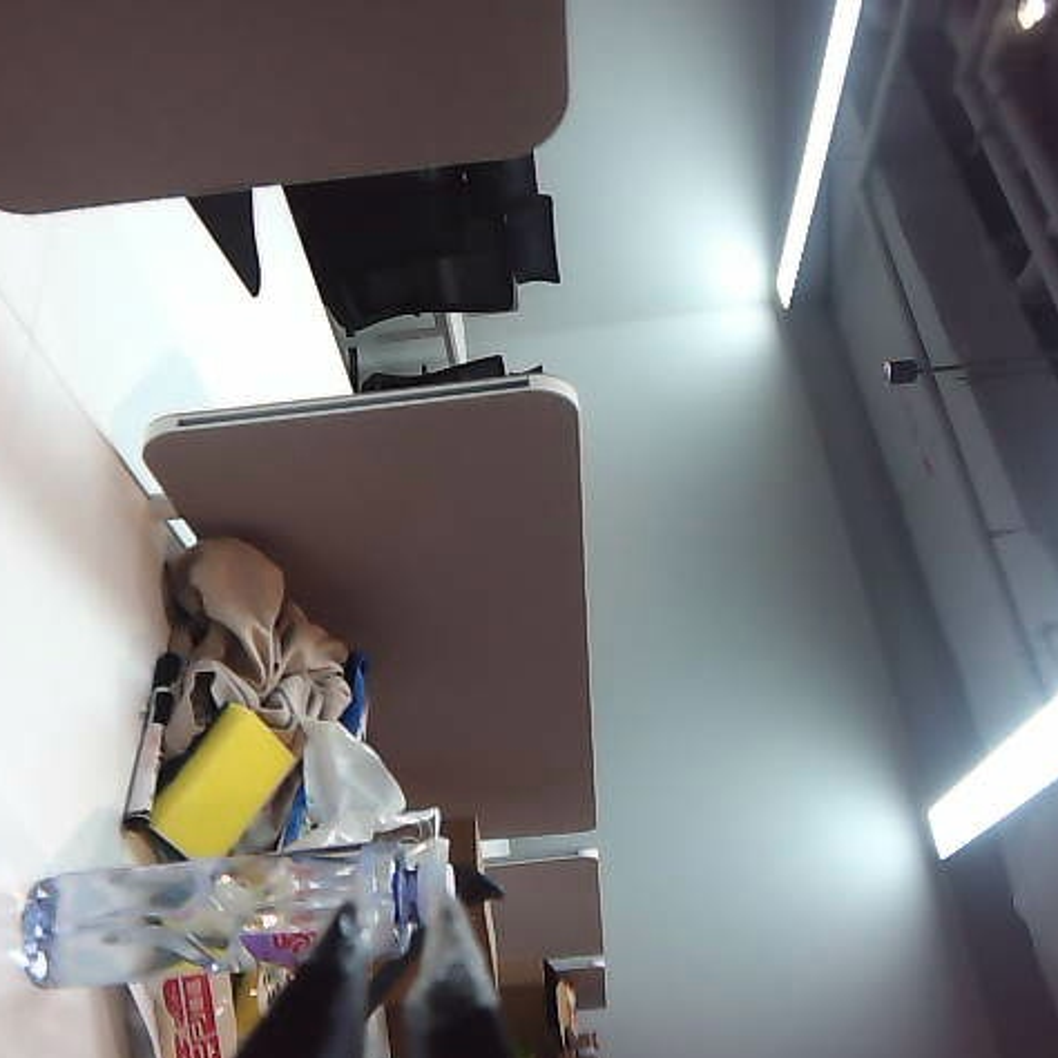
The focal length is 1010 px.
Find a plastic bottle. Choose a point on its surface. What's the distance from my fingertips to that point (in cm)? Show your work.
Where the fingertips would meet: pixel (391, 945), depth: about 9.5 cm
Plastic bottle: pixel (101, 927), depth: about 56.1 cm
Forward = object depth - fingertip depth = 56.1 - 9.5 = 46.6 cm
Right of the fingertips: about -20.5 cm
Down from the fingertips: about 17.6 cm
Straight-line distance = sqrt(forward^2 + right^2 + down^2) = sqrt(46.6^2 + (-20.5)^2 + 17.6^2) = 53.9 cm
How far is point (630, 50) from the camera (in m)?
5.442
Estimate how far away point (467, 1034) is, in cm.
8.2
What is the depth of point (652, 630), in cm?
522.5
